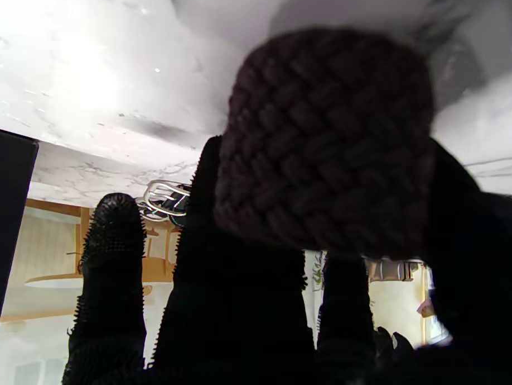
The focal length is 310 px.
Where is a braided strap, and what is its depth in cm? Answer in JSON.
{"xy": [327, 152], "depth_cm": 6.4}
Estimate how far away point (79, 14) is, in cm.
6.7
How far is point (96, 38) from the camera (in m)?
0.075
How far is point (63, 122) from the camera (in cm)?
13.1
